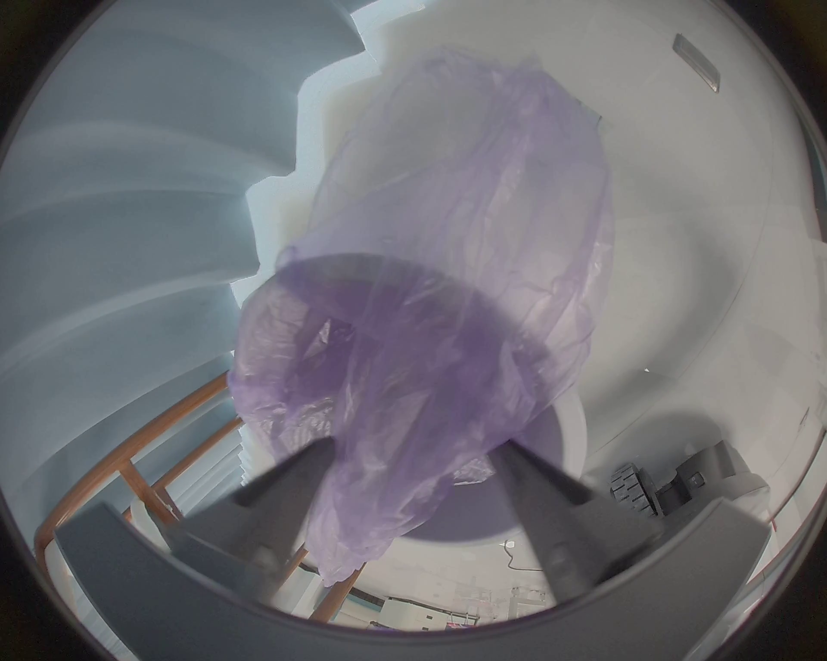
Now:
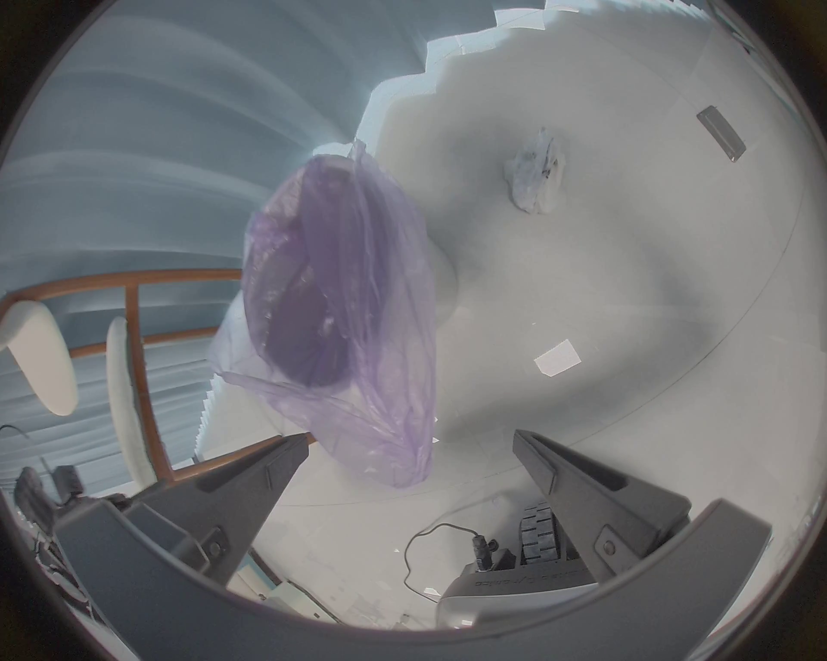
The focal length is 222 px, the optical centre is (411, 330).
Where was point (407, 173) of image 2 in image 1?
[385, 183]
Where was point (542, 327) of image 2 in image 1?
[606, 323]
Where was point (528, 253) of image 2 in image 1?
[574, 247]
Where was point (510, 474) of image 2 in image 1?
[596, 454]
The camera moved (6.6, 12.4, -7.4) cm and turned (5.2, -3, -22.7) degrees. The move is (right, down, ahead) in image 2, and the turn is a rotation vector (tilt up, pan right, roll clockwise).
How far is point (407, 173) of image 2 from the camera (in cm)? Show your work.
In image 1: (385, 183)
Lens distortion: too large to triangulate
Depth by eye ~ 37.9 cm
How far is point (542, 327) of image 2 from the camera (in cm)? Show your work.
In image 1: (606, 323)
Lens distortion: too large to triangulate
Depth by eye ~ 30.3 cm
